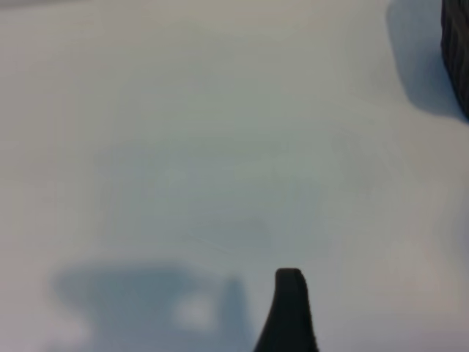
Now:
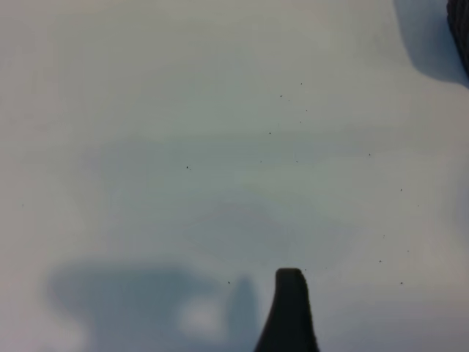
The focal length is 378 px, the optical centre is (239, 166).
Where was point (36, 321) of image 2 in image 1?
out of view
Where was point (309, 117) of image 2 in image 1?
[310, 164]
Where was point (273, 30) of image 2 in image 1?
[274, 80]
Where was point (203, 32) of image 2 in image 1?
[208, 85]
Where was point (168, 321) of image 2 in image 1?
out of view
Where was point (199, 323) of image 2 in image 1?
out of view
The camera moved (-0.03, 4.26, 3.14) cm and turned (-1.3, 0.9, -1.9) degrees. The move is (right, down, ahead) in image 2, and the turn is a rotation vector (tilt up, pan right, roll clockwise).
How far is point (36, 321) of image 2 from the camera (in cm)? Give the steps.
Same point in image 1: out of view, so can't triangulate
Estimated depth ≈ 31.8 cm
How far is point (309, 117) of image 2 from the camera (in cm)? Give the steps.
Same point in image 1: (310, 164)
Lens distortion: small
Without the rotation = (310, 164) rotated by (1.3, -0.9, 1.9) degrees = (304, 158)
Parallax in y = 158 - 117 = 41 px
Pixels from centre = 158 - 166 = -8 px
Depth = (focal length × move down - pixels from centre × move ahead) / parallax = (378 × 4.26 - (-8) × 3.14) / 41 = (1610.28 - (-25.12)) / 41 = 1635.4 / 41 = 39.9 cm
